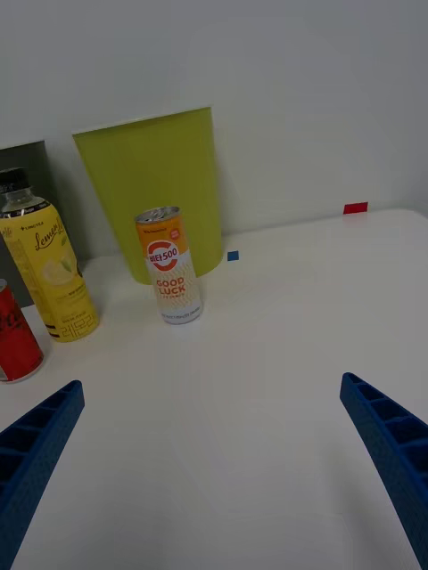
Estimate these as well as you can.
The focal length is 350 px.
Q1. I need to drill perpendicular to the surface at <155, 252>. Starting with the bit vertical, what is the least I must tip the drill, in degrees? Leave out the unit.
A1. 90

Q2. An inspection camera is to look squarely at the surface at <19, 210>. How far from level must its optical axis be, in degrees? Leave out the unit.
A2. 47

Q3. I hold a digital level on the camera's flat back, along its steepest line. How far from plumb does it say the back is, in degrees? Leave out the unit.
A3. 28

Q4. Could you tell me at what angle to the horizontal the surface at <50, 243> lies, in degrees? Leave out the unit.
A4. 87

